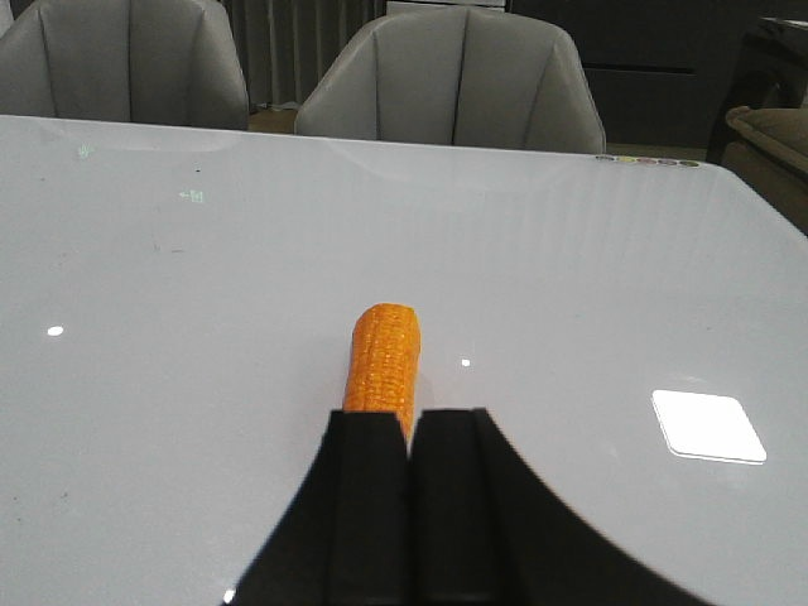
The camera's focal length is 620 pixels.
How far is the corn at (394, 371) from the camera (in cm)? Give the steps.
Actual size ≈ 3.9 cm
Opposite edges: (350, 366), (418, 374)
Size in pixels = √((418 - 350)² + (374 - 366)²) = 68 px
Depth = focal length · actual size / size in pixels = 620 · 3.9 / 68 = 35.6 cm
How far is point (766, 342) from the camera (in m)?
0.47
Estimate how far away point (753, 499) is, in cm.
33.3
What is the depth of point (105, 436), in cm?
35.2
